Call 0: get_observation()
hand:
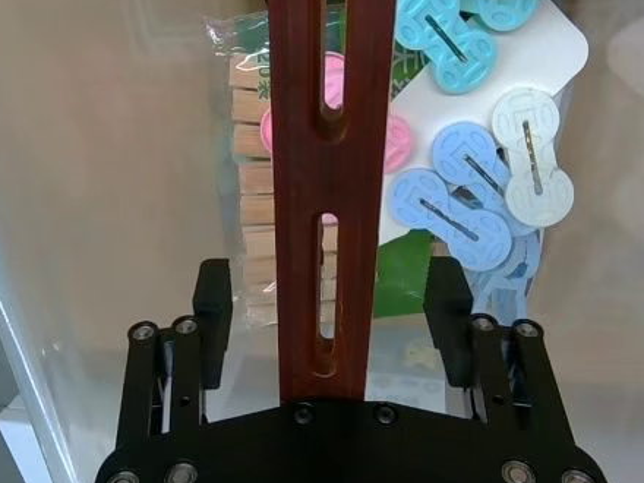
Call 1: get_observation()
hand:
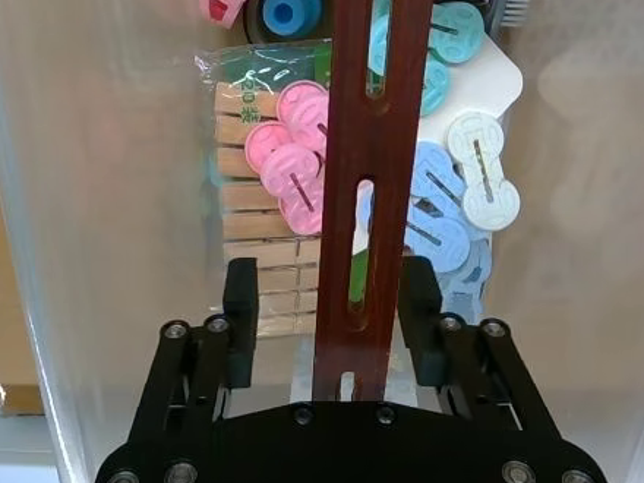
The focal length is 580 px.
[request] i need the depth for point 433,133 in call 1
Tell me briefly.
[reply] Looks like 267 millimetres.
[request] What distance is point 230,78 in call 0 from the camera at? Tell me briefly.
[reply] Around 238 millimetres.
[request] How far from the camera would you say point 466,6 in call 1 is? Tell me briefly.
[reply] I'd say 242 millimetres.
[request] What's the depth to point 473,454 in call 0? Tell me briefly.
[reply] It's roughly 117 millimetres from the lens.
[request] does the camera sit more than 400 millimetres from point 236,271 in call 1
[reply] No.
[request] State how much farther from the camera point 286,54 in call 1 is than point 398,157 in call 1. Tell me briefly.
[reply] Something like 117 millimetres.
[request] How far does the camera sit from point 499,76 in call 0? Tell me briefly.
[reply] The camera is 224 millimetres from point 499,76 in call 0.
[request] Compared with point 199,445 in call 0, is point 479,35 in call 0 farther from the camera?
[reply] Yes.
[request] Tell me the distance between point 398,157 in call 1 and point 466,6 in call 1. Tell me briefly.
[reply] Close to 137 millimetres.
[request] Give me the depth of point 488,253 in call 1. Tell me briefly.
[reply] Somewhere near 293 millimetres.
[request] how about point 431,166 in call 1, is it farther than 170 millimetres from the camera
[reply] Yes.
